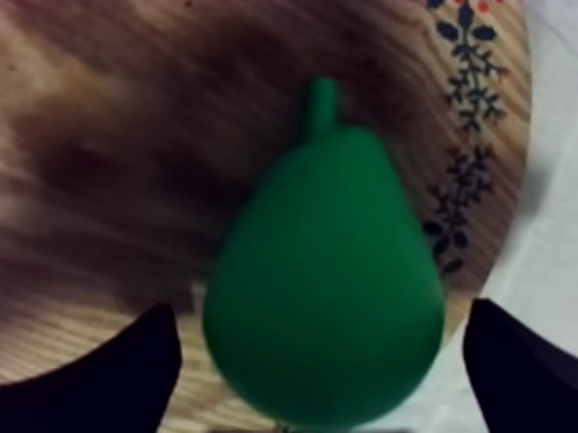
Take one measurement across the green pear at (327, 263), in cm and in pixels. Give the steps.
Real span ≈ 5.6 cm
Edge pixels: (241, 215), (443, 328)
Apparent span = √((443 - 241)² + (328 - 215)²) = 231 px
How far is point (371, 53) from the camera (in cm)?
11.8
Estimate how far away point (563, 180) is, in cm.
15.4
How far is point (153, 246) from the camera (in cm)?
13.4
